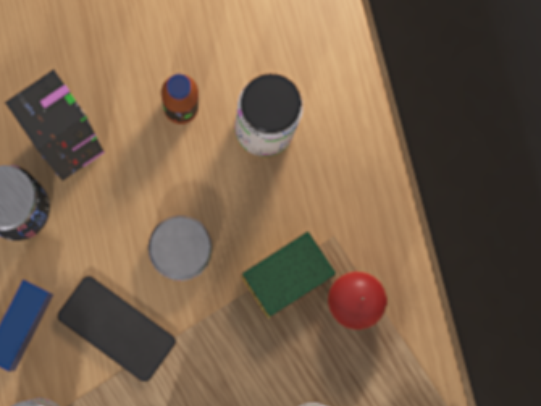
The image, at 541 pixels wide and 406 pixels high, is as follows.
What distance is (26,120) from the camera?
1.119 metres

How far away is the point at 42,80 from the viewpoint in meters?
1.127

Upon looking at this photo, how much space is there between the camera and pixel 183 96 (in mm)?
1238

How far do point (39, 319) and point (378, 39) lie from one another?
4.339 feet

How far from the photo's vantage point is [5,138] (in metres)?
1.324

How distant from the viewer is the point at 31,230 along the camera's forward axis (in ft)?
4.134

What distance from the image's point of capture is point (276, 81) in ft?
4.003

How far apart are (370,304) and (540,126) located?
448 millimetres

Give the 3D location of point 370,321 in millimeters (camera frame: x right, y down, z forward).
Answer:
(125, 149, 1259)

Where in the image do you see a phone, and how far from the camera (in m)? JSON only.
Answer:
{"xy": [117, 329], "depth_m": 1.284}

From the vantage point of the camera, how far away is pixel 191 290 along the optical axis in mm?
1309

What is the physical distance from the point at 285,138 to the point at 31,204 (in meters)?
0.330

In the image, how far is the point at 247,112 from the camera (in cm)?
121.2

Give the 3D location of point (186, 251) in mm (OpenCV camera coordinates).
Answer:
(-110, 63, 1281)
